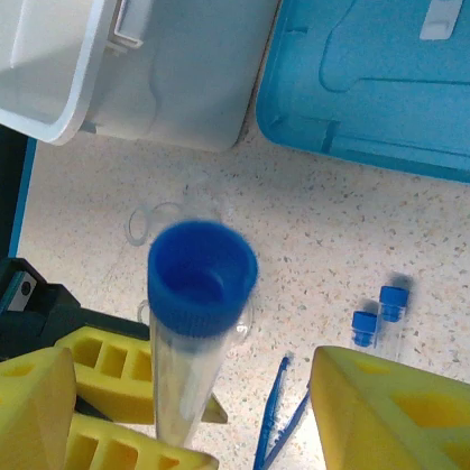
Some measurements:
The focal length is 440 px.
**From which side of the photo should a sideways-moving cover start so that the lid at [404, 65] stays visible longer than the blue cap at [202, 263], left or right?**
left

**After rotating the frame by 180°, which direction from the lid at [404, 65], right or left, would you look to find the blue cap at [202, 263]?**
right

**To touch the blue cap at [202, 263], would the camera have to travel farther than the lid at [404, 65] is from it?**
no

